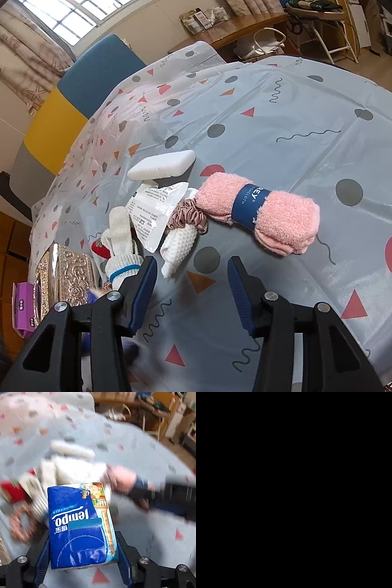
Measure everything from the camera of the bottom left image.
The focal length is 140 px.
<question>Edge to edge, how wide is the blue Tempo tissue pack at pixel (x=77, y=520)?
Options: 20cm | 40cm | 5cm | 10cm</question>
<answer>5cm</answer>
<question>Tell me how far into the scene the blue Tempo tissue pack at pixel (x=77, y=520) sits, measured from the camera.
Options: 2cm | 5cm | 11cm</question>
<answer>11cm</answer>
